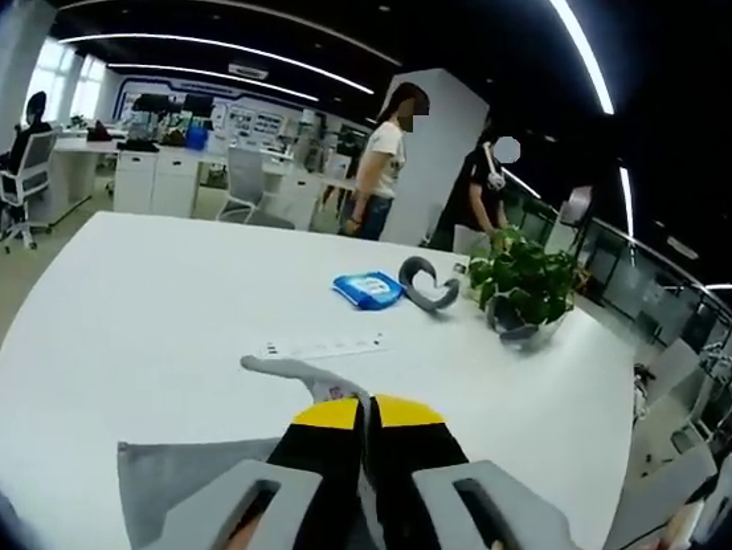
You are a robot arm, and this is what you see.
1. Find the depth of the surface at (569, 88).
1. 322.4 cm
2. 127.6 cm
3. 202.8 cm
3.
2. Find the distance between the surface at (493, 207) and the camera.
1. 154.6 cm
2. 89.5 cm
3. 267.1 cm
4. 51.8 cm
1.
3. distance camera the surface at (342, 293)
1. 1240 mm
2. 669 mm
2.
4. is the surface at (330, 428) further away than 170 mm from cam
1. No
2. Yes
1.
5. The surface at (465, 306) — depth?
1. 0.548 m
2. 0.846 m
2.
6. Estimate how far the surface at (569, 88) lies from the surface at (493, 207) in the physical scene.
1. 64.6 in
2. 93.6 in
2.
